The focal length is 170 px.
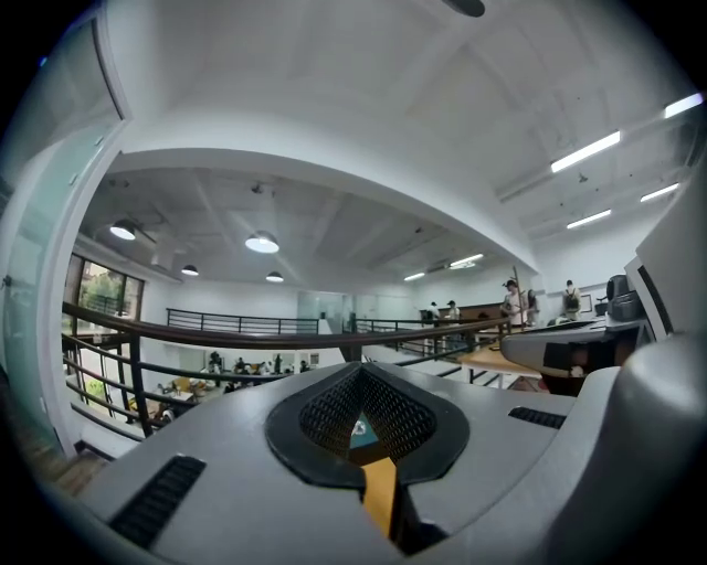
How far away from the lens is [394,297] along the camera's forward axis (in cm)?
690.7

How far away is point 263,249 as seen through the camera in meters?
2.399

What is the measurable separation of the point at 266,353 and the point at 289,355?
0.865 m

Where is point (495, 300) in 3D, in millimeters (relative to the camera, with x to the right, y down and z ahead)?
(4547, 641, 4611)

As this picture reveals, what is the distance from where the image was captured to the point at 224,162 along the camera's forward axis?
2.827 ft

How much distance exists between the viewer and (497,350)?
1153mm

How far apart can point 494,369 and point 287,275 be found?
5.916 meters

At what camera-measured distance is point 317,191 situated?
115.02 inches

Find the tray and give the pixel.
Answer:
(361,432)

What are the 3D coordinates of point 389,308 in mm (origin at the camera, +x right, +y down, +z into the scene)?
(1290, 1109, 6721)

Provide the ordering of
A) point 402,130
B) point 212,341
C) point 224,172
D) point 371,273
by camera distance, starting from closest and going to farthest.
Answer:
point 212,341, point 402,130, point 224,172, point 371,273

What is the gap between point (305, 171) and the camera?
42.29 inches

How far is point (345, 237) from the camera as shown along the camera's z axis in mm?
4597

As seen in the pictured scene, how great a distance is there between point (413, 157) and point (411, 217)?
214.7 cm

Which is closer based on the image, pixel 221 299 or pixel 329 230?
pixel 329 230

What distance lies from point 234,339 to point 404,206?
1659 mm

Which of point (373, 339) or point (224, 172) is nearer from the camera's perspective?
point (373, 339)

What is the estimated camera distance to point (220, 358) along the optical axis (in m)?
4.794
